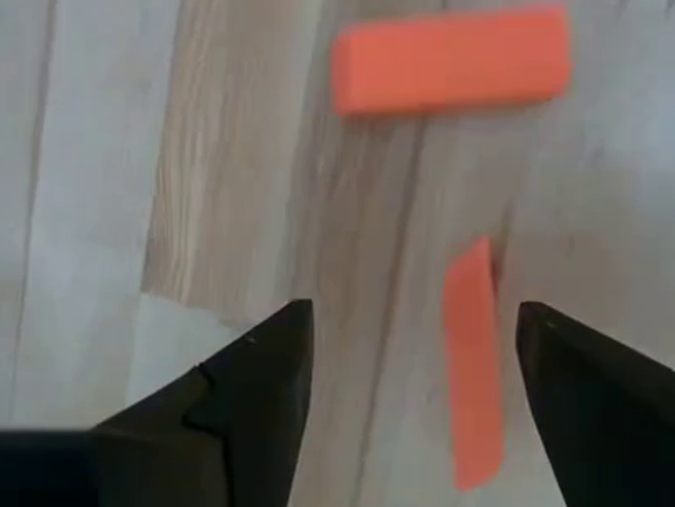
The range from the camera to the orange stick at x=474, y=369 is 142 millimeters.
